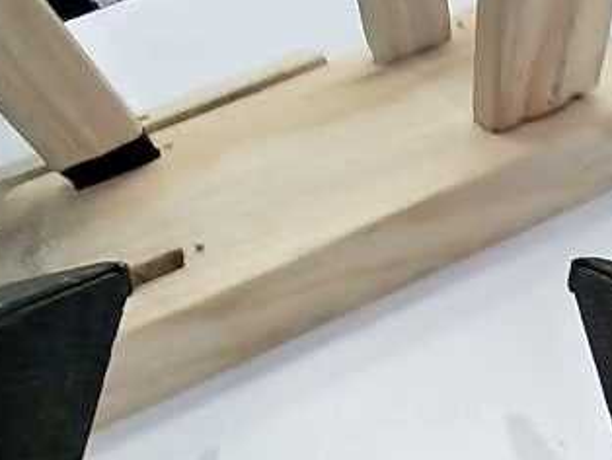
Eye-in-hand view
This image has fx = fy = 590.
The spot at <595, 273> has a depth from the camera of 95mm.
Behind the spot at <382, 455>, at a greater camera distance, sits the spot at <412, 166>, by 51mm.
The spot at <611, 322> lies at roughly 89mm from the camera.
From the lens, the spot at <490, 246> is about 189mm away.
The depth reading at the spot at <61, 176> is 287mm.
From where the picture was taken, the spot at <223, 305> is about 170mm away.
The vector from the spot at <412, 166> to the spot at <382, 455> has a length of 92mm.
